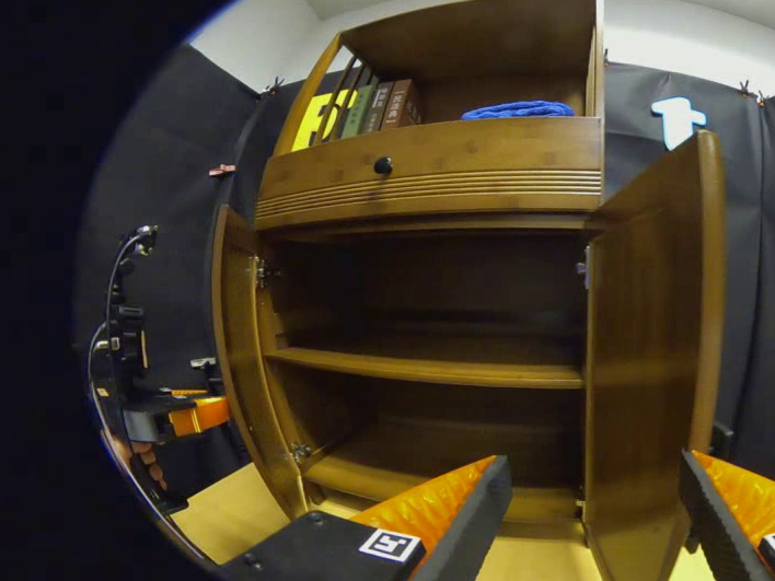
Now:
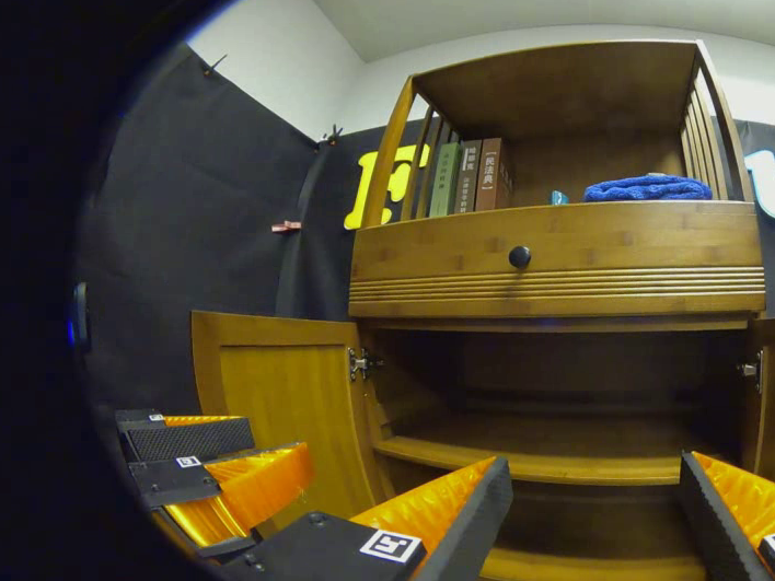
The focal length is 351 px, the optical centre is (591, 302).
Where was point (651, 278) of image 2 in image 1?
[489, 179]
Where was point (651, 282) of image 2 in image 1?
[489, 183]
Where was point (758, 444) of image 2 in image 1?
[588, 349]
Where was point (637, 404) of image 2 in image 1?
[518, 326]
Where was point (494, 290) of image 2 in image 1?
[361, 195]
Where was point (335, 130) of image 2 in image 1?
[276, 82]
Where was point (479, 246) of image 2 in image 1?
[356, 161]
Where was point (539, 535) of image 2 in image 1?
[425, 456]
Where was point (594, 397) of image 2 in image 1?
[478, 318]
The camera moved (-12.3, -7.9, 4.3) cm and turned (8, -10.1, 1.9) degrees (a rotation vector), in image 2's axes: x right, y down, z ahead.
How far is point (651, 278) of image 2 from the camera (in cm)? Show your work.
In image 1: (489, 179)
Lens distortion: too large to triangulate
Depth ≈ 38.7 cm
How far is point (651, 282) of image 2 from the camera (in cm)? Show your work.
In image 1: (489, 183)
Lens distortion: too large to triangulate
Depth ≈ 38.6 cm
